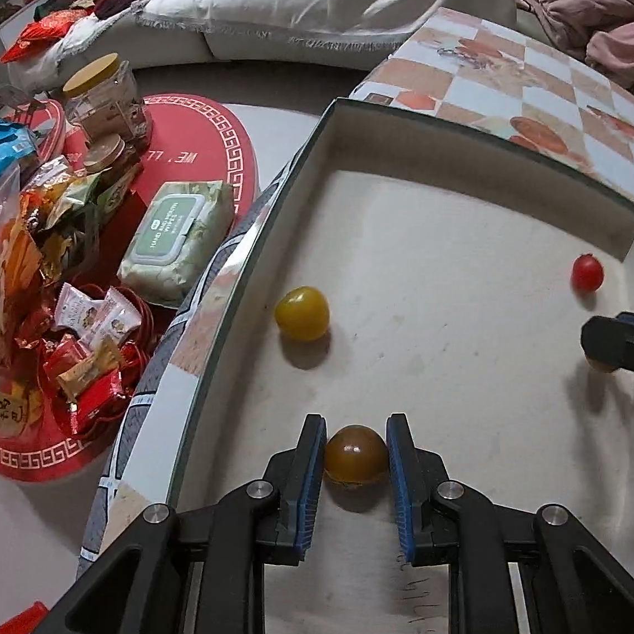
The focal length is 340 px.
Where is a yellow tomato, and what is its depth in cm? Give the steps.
Location: (301, 313)
Opposite edges: (273, 314), (330, 314)
Apparent size = 330 − 273 = 57 px
True size ≈ 2.2 cm
Distance from the camera = focal length × true size / apparent size = 340 × 2.2 / 57 = 13.1 cm
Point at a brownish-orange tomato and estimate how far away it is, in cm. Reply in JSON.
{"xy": [357, 452], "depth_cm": 11.0}
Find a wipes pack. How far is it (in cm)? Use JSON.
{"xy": [176, 240], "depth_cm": 31.6}
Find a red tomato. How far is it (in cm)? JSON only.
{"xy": [588, 273], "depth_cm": 15.2}
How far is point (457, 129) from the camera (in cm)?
16.0
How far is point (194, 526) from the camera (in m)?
0.067
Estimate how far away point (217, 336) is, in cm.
10.9
